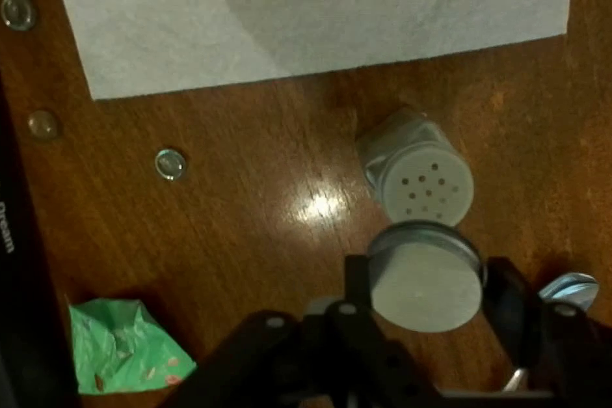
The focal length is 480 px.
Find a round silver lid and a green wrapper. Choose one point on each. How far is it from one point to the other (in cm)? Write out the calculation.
Round silver lid: pixel (425, 287), depth: about 16.3 cm
Green wrapper: pixel (126, 348), depth: about 31.8 cm
Offset across the image: about 18.0 cm
Depth offset = 31.8 - 16.3 = 15.5 cm
Total distance = sqrt(offset across the image^2 + depth offset^2) = sqrt(18.0^2 + 15.5^2) = 23.8 cm
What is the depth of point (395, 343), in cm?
10.3
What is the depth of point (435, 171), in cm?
19.8
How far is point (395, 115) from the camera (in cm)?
28.4
